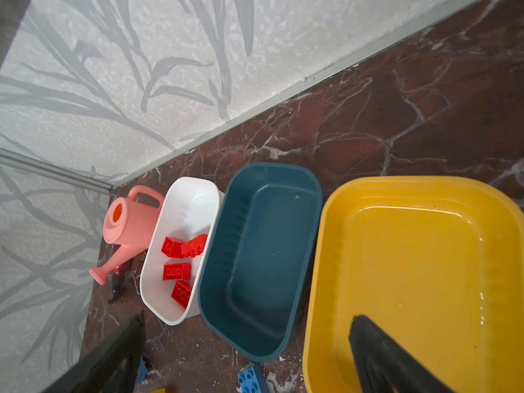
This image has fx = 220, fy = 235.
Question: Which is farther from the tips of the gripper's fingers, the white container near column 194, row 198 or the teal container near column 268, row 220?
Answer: The white container

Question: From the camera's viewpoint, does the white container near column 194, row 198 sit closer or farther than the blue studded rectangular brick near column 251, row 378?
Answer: Farther

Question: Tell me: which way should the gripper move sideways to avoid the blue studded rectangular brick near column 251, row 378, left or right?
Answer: Left

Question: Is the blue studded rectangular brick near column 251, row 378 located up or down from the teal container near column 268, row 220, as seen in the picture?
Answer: Down

